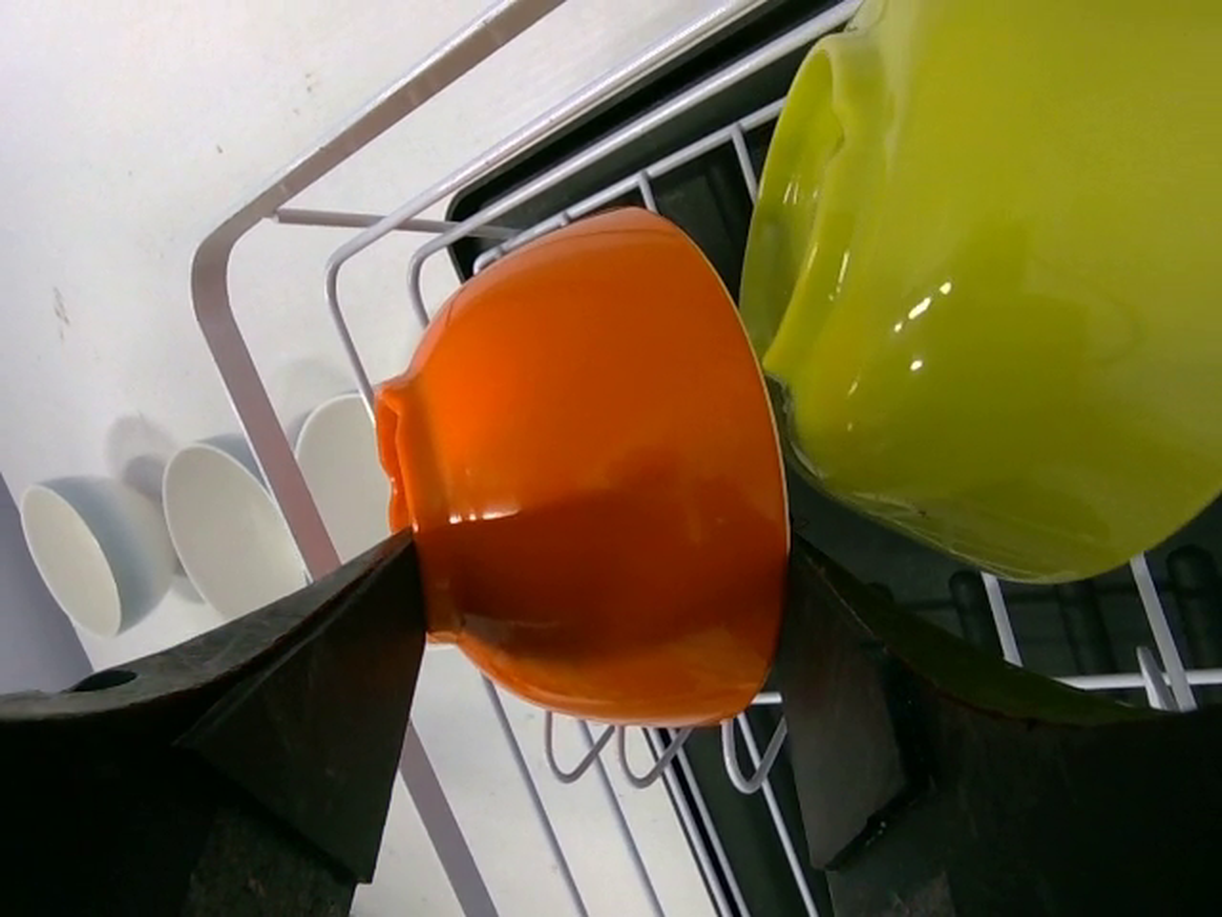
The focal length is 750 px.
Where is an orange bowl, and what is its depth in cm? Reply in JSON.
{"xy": [579, 438], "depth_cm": 12.5}
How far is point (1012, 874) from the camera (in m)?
0.055
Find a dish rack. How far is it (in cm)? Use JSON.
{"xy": [680, 157], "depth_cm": 21.1}
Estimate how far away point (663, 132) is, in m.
0.216
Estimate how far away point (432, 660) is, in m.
0.439
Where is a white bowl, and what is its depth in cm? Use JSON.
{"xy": [96, 533], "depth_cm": 48.0}
